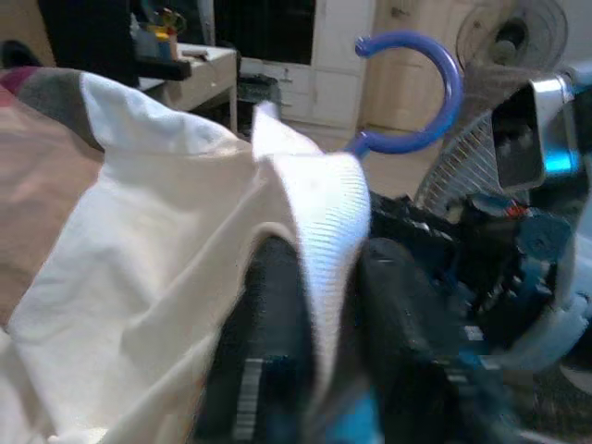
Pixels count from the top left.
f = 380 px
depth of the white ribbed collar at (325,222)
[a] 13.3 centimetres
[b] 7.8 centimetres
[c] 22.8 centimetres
[b]
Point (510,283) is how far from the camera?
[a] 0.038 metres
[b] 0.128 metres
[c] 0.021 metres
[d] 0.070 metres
[b]
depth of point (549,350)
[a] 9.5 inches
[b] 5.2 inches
[b]
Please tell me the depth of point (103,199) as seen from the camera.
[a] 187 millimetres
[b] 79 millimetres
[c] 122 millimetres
[a]
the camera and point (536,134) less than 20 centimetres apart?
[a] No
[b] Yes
[b]
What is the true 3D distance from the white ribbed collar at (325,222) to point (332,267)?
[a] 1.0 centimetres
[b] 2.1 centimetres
[a]
